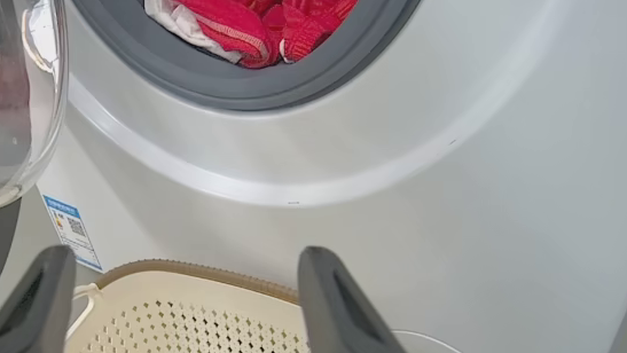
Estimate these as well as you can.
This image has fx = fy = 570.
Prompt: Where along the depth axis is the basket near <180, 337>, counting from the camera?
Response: Looks like 0.554 m.

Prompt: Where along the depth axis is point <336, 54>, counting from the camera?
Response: Looks like 0.415 m.

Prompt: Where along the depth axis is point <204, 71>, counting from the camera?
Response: Looks like 0.499 m.

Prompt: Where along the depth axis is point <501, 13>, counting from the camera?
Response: Looks like 0.355 m.

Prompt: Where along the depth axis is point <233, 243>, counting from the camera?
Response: Looks like 0.545 m.

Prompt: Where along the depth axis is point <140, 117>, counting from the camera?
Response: Looks like 0.540 m.

